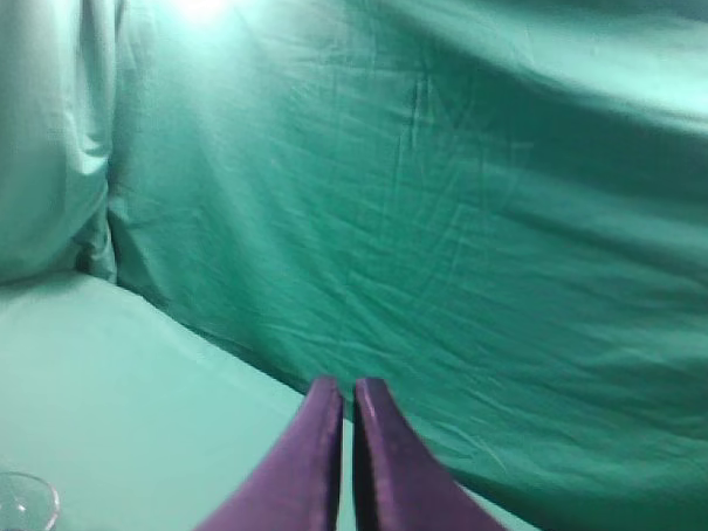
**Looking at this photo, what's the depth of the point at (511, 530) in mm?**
615

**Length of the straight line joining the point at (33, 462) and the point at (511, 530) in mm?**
491

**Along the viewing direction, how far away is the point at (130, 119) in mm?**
871

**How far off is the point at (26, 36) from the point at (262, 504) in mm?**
839

